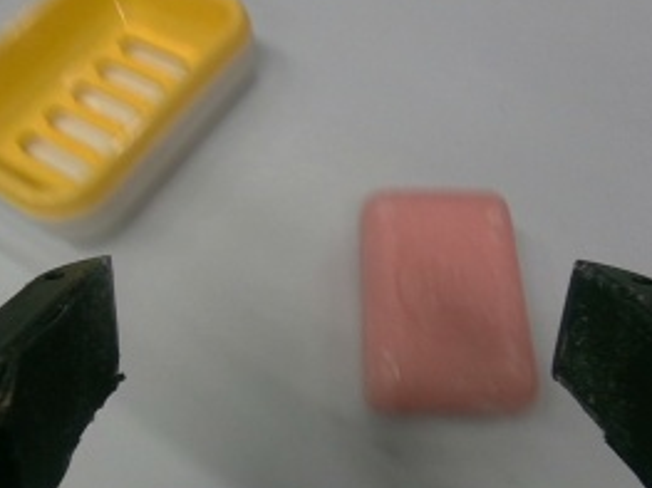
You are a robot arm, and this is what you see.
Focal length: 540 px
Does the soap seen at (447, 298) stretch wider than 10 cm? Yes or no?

No.

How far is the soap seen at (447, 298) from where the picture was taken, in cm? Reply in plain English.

The estimated depth of the soap seen at (447, 298) from the camera is 17.5 cm.

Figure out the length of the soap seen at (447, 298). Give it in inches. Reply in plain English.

The span of the soap seen at (447, 298) along its longest direction is 3.1 in.

